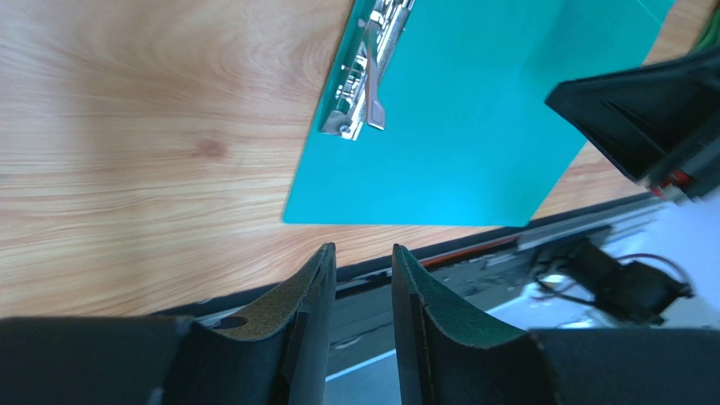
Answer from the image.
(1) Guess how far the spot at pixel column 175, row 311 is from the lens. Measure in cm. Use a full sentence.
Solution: Relative to the camera, the spot at pixel column 175, row 311 sits at a depth of 25.0cm.
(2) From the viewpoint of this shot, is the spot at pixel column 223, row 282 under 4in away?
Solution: No
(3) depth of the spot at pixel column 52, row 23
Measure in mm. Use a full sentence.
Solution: The distance between the lens and the spot at pixel column 52, row 23 is 140mm.
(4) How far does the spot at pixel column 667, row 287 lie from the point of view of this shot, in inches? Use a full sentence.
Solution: From where the picture was taken, the spot at pixel column 667, row 287 is about 17.4in away.
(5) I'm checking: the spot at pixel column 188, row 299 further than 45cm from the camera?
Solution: No
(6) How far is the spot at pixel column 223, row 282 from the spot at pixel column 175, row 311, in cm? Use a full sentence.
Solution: Measured in 3D, the distance from the spot at pixel column 223, row 282 to the spot at pixel column 175, row 311 is 3.7cm.
